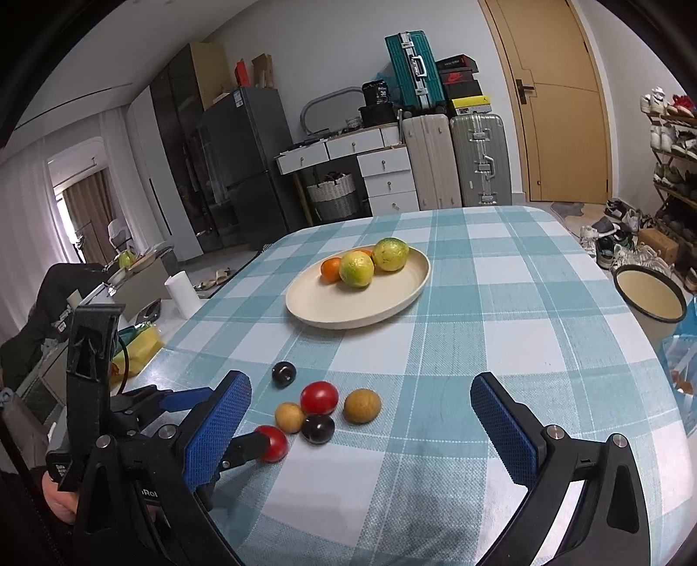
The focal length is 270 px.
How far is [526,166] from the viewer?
1.689 metres

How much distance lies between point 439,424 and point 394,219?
523 mm

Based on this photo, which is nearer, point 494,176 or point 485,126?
point 485,126

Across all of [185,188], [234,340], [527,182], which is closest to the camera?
[234,340]

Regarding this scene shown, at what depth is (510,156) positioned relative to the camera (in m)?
1.693

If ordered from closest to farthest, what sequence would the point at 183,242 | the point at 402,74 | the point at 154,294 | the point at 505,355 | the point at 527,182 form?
the point at 505,355
the point at 154,294
the point at 402,74
the point at 527,182
the point at 183,242

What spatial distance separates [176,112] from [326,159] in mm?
1882

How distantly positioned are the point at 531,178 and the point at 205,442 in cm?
246.4

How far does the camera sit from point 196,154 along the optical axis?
1.999 metres

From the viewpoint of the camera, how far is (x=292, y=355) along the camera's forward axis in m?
0.296

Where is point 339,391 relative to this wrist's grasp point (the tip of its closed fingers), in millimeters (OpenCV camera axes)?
(-21, 45, 107)

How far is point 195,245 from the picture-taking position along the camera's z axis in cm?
268.7

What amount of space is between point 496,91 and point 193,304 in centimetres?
237.6

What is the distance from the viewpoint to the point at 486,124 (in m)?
1.241

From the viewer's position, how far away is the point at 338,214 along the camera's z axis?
1.944 metres

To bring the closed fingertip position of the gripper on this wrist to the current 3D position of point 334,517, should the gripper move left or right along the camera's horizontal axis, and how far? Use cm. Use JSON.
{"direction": "left", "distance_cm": 1.9}

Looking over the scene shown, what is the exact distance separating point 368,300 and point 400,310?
0.065 meters

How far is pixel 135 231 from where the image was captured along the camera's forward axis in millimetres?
2396

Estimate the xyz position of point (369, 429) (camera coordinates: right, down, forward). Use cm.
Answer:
(0.6, 10.1, 19.6)

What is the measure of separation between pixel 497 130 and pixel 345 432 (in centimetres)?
177.6

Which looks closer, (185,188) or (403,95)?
(403,95)

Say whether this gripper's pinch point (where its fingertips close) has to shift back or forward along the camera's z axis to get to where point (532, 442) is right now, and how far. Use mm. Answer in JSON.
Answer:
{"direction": "back", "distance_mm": 68}

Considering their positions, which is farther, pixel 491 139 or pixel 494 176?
pixel 494 176

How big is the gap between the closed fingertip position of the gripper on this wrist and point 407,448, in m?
0.090

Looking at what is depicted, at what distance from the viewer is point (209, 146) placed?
192.2 centimetres

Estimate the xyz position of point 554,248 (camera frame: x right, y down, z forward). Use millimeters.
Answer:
(310, -85, 341)

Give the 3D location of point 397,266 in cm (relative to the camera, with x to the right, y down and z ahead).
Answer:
(5.2, -5.1, 37.6)
